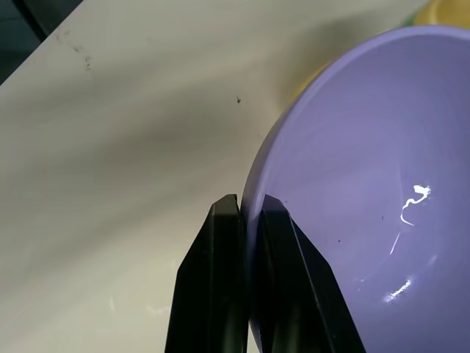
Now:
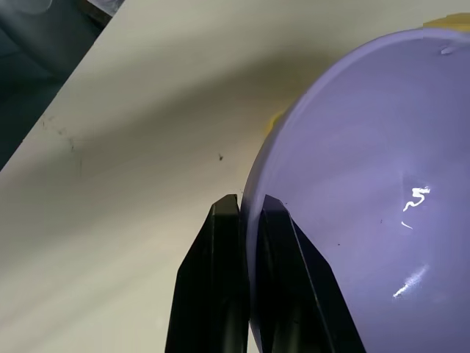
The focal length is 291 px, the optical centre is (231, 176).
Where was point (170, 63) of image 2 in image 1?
out of view
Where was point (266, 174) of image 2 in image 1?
moved
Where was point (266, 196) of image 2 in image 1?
on the gripper
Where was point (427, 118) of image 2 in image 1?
out of view
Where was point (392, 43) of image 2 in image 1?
moved
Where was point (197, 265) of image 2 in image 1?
on the gripper
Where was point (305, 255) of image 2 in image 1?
on the gripper
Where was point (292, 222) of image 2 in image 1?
on the gripper
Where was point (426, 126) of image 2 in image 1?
out of view
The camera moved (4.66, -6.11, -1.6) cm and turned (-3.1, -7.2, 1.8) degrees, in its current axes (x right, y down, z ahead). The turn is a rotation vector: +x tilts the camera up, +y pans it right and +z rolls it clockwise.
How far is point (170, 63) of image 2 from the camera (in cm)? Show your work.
Match in image 1: out of view, so can't triangulate
Estimated depth ≈ 24.6 cm
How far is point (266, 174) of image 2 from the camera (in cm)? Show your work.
Match in image 1: it moved, so can't triangulate
Estimated depth ≈ 7.5 cm
